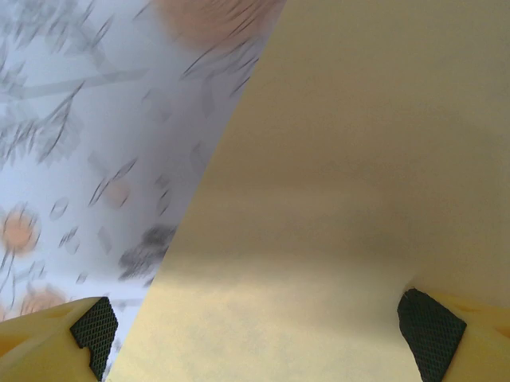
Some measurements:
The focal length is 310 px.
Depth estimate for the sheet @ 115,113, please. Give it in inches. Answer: 4.1 inches
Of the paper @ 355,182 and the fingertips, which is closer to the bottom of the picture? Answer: the fingertips
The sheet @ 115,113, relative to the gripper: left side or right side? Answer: left
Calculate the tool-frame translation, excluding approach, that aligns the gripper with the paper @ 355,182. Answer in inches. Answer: 1.1 inches right / 1.4 inches up
